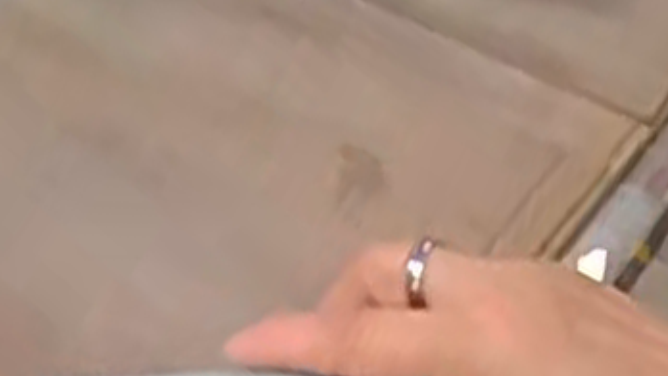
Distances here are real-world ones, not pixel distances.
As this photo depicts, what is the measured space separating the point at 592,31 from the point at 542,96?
0.046 metres

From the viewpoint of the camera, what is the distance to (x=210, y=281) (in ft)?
1.509

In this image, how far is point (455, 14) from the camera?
565 millimetres

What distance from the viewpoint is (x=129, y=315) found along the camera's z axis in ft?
1.474

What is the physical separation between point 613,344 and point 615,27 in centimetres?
22.8

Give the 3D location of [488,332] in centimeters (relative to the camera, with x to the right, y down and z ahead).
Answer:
(3.8, 3.5, 35.5)

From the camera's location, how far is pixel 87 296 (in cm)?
45.4

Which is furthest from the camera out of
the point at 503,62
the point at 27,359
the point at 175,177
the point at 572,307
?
the point at 503,62

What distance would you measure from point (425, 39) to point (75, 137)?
0.141 meters

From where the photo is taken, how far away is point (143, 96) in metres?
0.519

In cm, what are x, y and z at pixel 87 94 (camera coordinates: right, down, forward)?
(-8.8, -3.3, 51.8)

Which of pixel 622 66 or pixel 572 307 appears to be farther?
pixel 622 66

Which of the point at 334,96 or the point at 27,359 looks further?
the point at 334,96

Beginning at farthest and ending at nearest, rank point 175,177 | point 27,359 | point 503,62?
point 503,62 > point 175,177 > point 27,359

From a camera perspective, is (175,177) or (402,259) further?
(175,177)

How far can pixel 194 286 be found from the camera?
0.459 metres

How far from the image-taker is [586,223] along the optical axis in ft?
1.635

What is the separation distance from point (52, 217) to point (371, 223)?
0.344 feet

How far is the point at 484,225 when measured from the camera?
1.588 ft

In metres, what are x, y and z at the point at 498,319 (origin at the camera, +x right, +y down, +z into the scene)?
(0.040, 0.032, 0.357)

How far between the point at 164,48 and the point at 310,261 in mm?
122

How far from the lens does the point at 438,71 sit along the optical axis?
0.542 m

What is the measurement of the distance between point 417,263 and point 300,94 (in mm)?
145
